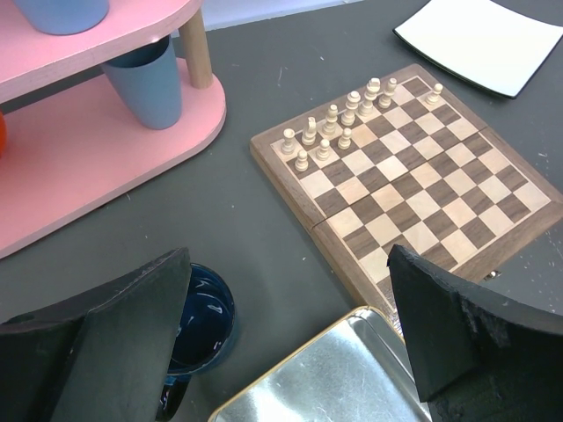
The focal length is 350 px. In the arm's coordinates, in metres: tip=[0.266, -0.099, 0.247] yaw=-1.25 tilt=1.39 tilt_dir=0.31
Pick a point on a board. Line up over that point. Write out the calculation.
Board: pixel (427, 180)
Where the gripper would land: (281, 342)
Error right in the picture ≈ 0.175 m
Error up in the picture ≈ 0.182 m
Picture right, in the arm's axes = (cos(yaw), sin(yaw)) = (cos(-1.25), sin(-1.25)) = (0.315, -0.949)
Picture up, in the arm's axes = (-sin(yaw), cos(yaw)) = (0.949, 0.315)
Move = error right × picture right + error up × picture up = 0.175 × (0.315, -0.949) + 0.182 × (0.949, 0.315) = (0.228, -0.109) m
New position = tip + move = (0.266, -0.099) + (0.228, -0.109) = (0.494, -0.208) m
Distance to move = √(0.228² + (-0.109)²) = 0.253 m
Lined up to begin with (within 0.02 m)? 0.253 ≥ 0.02, so no
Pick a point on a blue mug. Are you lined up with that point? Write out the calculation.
Blue mug: pixel (206, 336)
Where the gripper would land: (281, 342)
Error right in the picture ≈ -0.075 m
Error up in the picture ≈ 0.005 m
Picture right, in the arm's axes = (cos(yaw), sin(yaw)) = (cos(-1.25), sin(-1.25)) = (0.315, -0.949)
Picture up, in the arm's axes = (-sin(yaw), cos(yaw)) = (0.949, 0.315)
Move = error right × picture right + error up × picture up = -0.075 × (0.315, -0.949) + 0.005 × (0.949, 0.315) = (-0.019, 0.073) m
New position = tip + move = (0.266, -0.099) + (-0.019, 0.073) = (0.247, -0.026) m
Distance to move = √((-0.019)² + 0.073²) = 0.075 m
Lined up (within 0.02 m)? 0.075 ≥ 0.02, so no
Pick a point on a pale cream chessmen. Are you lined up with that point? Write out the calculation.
Pale cream chessmen: pixel (366, 107)
Where the gripper would land: (281, 342)
Error right in the picture ≈ 0.108 m
Error up in the picture ≈ 0.284 m
Picture right, in the arm's axes = (cos(yaw), sin(yaw)) = (cos(-1.25), sin(-1.25)) = (0.315, -0.949)
Picture up, in the arm's axes = (-sin(yaw), cos(yaw)) = (0.949, 0.315)
Move = error right × picture right + error up × picture up = 0.108 × (0.315, -0.949) + 0.284 × (0.949, 0.315) = (0.304, -0.013) m
New position = tip + move = (0.266, -0.099) + (0.304, -0.013) = (0.570, -0.112) m
Distance to move = √(0.304² + (-0.013)²) = 0.304 m
Lined up (within 0.02 m)? 0.304 ≥ 0.02, so no
